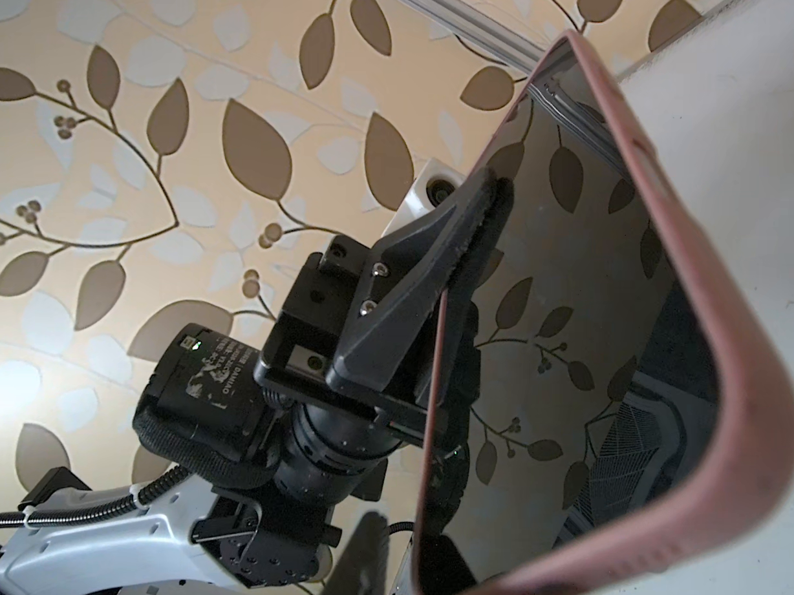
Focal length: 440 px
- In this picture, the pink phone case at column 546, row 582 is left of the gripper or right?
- Right
